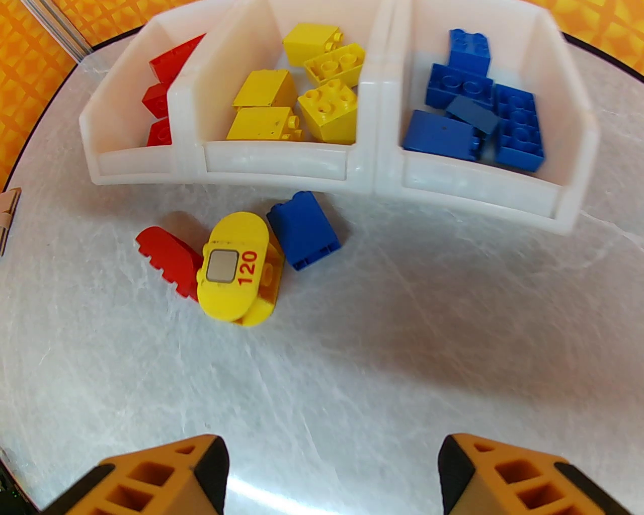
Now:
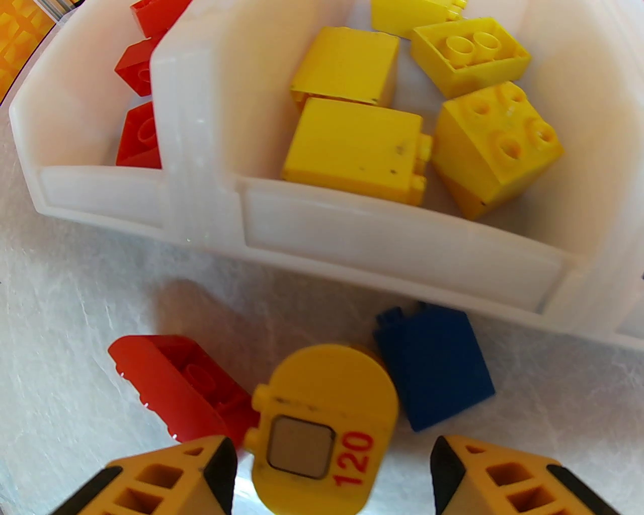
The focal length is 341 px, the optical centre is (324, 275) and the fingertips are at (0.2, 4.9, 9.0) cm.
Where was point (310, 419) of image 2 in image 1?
[227, 248]
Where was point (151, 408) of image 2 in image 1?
[156, 267]
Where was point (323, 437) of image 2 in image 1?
[233, 257]
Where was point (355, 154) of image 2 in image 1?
[257, 128]
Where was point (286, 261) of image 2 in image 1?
[223, 177]
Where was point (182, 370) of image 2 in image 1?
[176, 240]
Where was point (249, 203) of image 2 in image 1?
[208, 152]
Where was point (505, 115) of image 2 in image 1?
[323, 95]
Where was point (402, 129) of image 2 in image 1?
[279, 114]
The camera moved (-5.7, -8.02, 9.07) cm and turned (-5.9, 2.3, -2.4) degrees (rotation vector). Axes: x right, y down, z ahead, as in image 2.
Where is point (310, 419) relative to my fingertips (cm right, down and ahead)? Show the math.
Same point in image 1: (227, 248)
Lens distortion: small
Corrected for the turn = (227, 248) rotated by (5.9, -2.3, 2.4) degrees = (213, 207)
Shift in y = 207 − 419 = -212 px
Pixels from centre = 207 − 275 = -68 px
Depth = (focal length × move down − pixels from centre × move ahead) / shift = (341 × (-8.02) − (-68) × 9.07) / (-212) = (-2734.82 − (-616.76)) / (-212) = -2118.06 / (-212) = 10.0 cm
Right of the camera ≈ -0.4 cm
Down from the camera ≈ 4.5 cm
From the fingertips = (right, down, depth) − fingertips = (-0.4, 4.5, 10.0) − (0.2, 4.9, 9.0) = (-0.6, -0.4, 1.0) cm
Would the fingertips close on that exact spot? maybe
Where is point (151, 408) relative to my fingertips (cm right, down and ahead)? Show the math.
Same point in image 1: (156, 267)
Lens distortion: too large to triangulate
Estimated depth ≈ 9.8 cm
Right of the camera ≈ -6.0 cm
Down from the camera ≈ 4.6 cm
From the fingertips = (right, down, depth) − fingertips = (-6.0, 4.6, 9.8) − (0.2, 4.9, 9.0) = (-6.2, -0.3, 0.8) cm
Would the fingertips close on that exact spot? no
